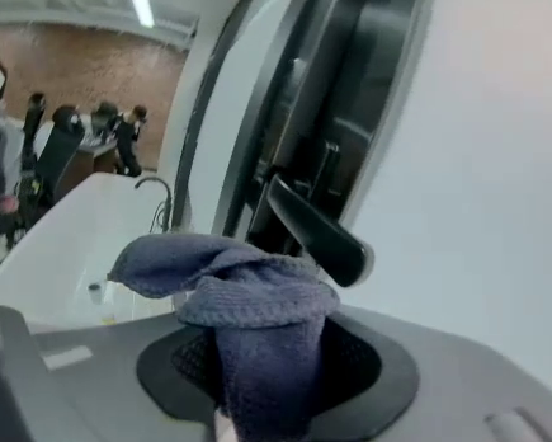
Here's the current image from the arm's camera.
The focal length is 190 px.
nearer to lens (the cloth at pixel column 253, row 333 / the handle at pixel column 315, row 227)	the cloth
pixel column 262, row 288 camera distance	3 in
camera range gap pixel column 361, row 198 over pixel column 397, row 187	1 in
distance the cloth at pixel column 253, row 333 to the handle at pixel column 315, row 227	3 in
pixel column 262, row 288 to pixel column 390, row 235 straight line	4 in
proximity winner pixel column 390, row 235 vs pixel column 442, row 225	pixel column 442, row 225
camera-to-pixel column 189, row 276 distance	4 in
